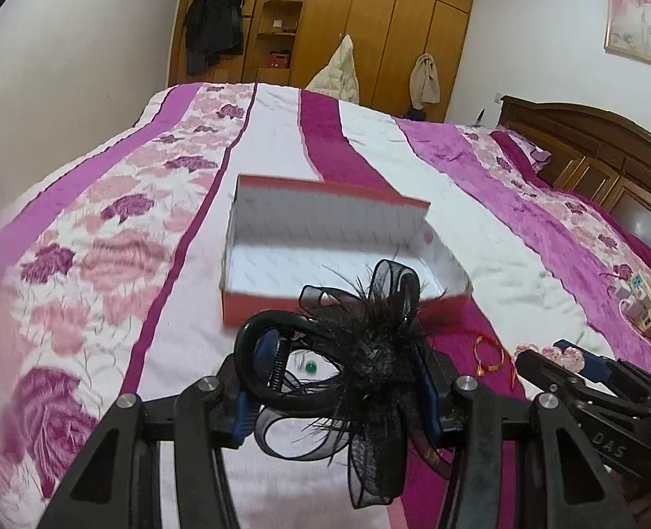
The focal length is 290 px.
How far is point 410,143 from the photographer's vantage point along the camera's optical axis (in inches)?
43.00

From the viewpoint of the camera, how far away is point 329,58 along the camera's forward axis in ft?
6.832

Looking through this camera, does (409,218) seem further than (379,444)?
Yes

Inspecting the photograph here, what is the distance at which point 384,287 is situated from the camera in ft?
0.303

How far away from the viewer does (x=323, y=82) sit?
2.124 m

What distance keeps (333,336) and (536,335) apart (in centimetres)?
38.0

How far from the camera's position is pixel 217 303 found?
10.97 inches

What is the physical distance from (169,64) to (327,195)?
10.711 feet

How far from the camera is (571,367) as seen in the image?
0.149m

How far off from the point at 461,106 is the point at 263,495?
296.6 centimetres

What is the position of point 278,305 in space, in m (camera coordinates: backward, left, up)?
(-0.250, 0.041, -0.036)

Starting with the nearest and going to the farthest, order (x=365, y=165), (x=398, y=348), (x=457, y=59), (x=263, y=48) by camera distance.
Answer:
1. (x=398, y=348)
2. (x=365, y=165)
3. (x=457, y=59)
4. (x=263, y=48)

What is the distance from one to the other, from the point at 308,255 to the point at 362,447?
0.303 metres

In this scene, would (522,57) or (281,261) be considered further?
(522,57)

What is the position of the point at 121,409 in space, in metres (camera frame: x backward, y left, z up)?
(-0.056, 0.056, -0.040)

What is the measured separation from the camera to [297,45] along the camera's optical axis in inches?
77.80

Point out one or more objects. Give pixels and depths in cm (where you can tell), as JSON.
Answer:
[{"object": "wardrobe", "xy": [340, 28], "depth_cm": 190.2}, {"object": "open red box", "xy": [331, 258], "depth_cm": 37.7}, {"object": "black feathered hair clip", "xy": [364, 352], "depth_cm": 8.2}, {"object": "wooden headboard", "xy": [623, 164]}]

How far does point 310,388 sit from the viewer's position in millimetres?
85
